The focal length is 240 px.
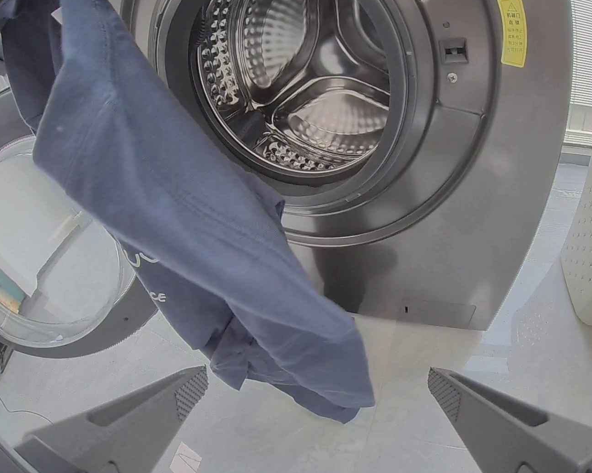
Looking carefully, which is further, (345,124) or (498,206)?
(345,124)

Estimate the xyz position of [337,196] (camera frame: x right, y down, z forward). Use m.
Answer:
(0.052, -0.051, 0.293)

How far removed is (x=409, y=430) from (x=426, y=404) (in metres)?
0.055

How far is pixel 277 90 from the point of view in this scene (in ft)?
1.694

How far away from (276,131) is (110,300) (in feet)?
1.703

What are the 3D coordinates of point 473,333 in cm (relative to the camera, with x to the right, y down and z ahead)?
(34.7, 18.7, 37.1)

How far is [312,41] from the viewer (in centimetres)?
39.4

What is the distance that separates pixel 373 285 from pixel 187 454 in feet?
1.813

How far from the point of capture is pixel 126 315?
35.8cm

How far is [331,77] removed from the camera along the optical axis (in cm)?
44.1

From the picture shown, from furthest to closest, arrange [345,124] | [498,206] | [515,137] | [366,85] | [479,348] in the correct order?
1. [345,124]
2. [366,85]
3. [479,348]
4. [498,206]
5. [515,137]

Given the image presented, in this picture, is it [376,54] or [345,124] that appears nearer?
[376,54]

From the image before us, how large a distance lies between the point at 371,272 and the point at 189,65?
0.417 metres

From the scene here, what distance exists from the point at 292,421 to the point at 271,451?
0.072m

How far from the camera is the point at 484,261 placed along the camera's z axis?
24.9 cm

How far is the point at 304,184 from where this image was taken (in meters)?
0.368

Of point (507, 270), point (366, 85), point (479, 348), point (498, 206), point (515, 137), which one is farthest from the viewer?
point (366, 85)

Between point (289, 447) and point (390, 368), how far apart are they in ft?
0.812

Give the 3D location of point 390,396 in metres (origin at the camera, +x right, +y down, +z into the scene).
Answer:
(0.169, 0.289, 0.355)

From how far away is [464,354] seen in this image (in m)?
0.352

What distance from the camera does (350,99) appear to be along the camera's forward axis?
0.459 metres

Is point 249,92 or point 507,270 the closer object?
point 507,270

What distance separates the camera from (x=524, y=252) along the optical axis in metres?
0.211
